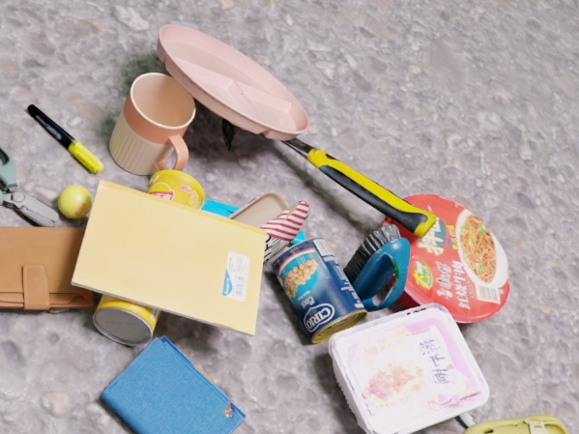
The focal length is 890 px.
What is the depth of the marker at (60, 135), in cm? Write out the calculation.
Edge pixels: (29, 104), (99, 171)
True size parallel to the image plane ≈ 12.1 cm
Size in pixels = √((99 − 29)² + (171 − 104)²) = 97 px
Distance = focal length × true size / size in pixels = 890 × 12.1 / 97 = 111.0 cm
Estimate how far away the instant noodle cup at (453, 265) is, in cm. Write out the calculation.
Edge pixels: (454, 201), (454, 320)
True size parallel to the image plane ≈ 15.8 cm
Size in pixels = 320 − 201 = 119 px
Distance = focal length × true size / size in pixels = 890 × 15.8 / 119 = 118.2 cm
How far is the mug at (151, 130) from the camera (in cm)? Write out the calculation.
Edge pixels: (150, 72), (150, 174)
True size parallel to the image plane ≈ 12.6 cm
Size in pixels = 174 − 72 = 102 px
Distance = focal length × true size / size in pixels = 890 × 12.6 / 102 = 109.9 cm
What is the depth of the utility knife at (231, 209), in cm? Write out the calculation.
Edge pixels: (203, 204), (304, 238)
True size parallel to the image plane ≈ 13.7 cm
Size in pixels = √((304 − 203)² + (238 − 204)²) = 107 px
Distance = focal length × true size / size in pixels = 890 × 13.7 / 107 = 114.0 cm
